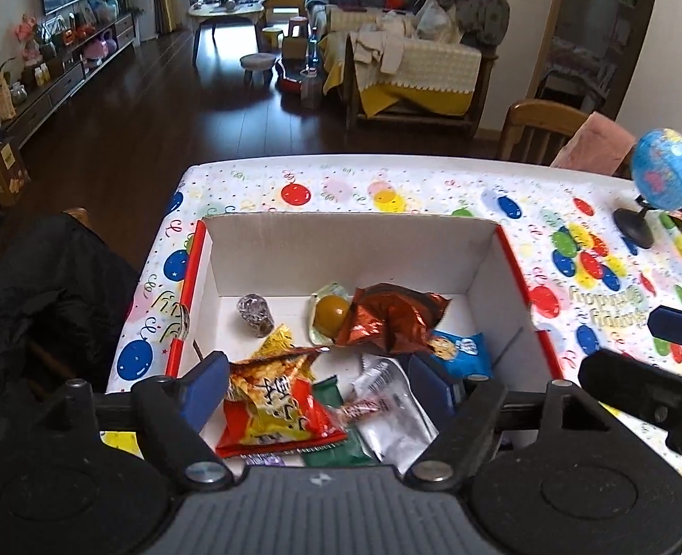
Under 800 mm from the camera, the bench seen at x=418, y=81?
no
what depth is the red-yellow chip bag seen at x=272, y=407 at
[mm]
247 mm
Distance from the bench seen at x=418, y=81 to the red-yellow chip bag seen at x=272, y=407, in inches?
77.1 in
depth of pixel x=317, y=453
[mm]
290 mm
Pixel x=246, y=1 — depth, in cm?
276.6 cm
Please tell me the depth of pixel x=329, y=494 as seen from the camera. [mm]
55 mm
